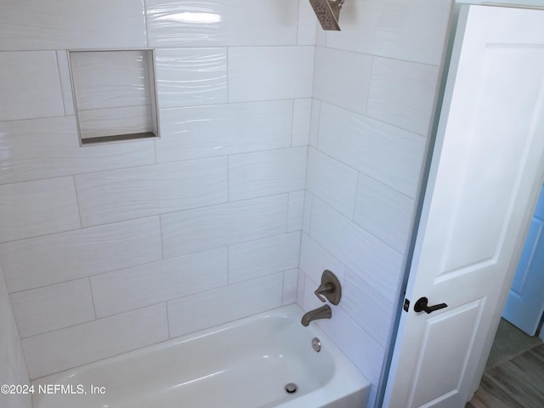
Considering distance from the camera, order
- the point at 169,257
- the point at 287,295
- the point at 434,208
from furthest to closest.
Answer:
the point at 287,295, the point at 169,257, the point at 434,208

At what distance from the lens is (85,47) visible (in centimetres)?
159

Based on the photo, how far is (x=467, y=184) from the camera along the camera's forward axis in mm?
1525

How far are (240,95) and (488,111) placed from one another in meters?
1.00

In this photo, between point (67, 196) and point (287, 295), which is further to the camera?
point (287, 295)

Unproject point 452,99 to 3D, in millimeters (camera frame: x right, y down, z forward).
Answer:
(542, -315, 1335)

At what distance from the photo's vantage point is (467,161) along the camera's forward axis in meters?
1.47

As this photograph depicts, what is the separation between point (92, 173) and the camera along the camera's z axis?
1.77m

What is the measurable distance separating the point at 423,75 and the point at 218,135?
0.90 m

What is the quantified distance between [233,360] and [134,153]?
1.28 m

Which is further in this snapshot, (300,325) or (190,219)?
(300,325)

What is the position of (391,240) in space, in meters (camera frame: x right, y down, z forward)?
(0.46, 0.14, 1.72)

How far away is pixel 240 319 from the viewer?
2434 millimetres

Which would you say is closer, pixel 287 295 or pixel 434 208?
pixel 434 208

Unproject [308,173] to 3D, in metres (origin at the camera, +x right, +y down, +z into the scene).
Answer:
(0.19, -0.15, 2.23)

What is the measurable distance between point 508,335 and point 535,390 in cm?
45

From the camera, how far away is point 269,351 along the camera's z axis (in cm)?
251

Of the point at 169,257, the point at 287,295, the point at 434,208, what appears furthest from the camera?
the point at 287,295

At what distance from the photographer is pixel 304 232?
2365mm

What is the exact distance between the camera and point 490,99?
1.42m

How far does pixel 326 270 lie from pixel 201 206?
2.25 feet

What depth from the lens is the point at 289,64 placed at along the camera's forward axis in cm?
199

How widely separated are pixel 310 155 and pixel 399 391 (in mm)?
1126
